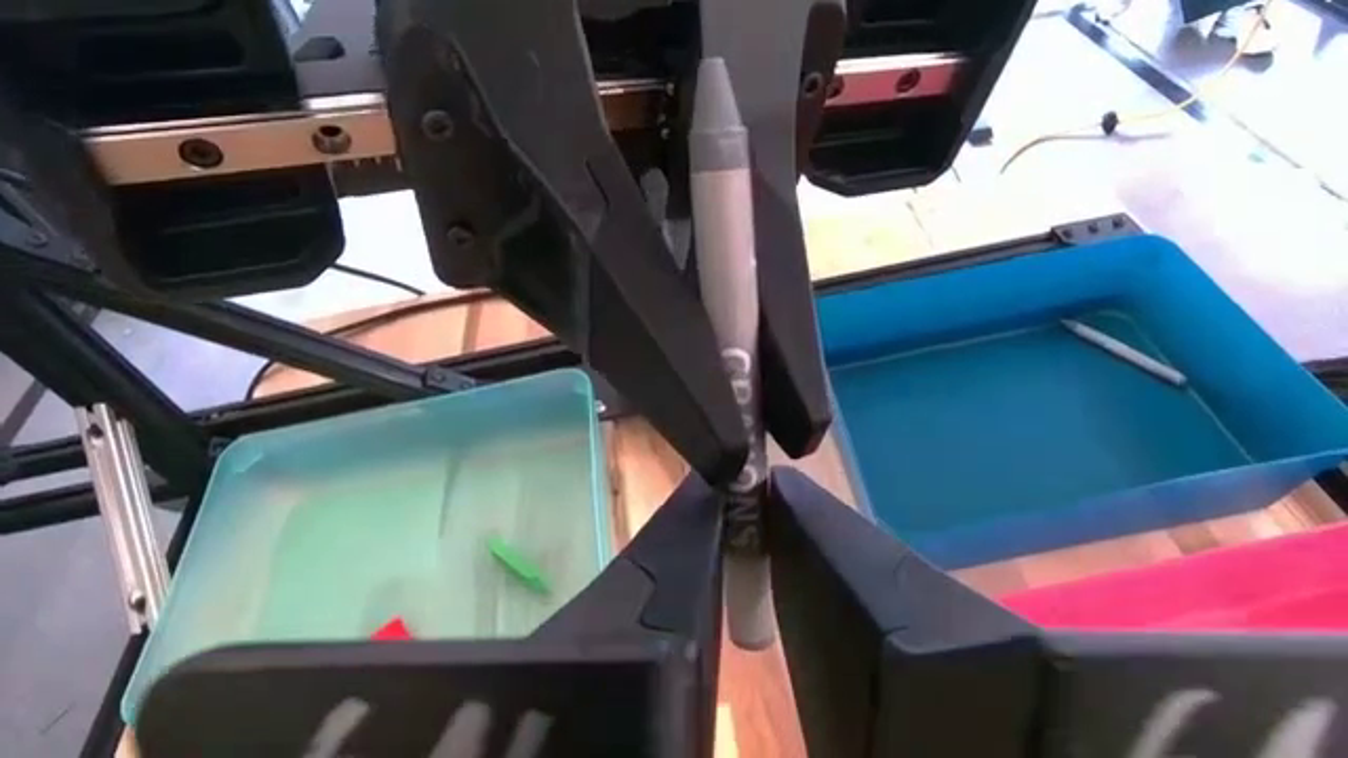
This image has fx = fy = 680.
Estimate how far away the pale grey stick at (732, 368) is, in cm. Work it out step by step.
Actual size ≈ 9.0 cm
Opposite edges: (713, 57), (750, 648)
Size in pixels = sqrt((750 - 713)^2 + (648 - 57)^2) = 592 px
Depth = focal length * actual size / size in pixels = 680 * 9.0 / 592 = 10.3 cm
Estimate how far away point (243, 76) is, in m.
0.111
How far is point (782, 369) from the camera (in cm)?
10.2
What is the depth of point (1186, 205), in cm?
185.4
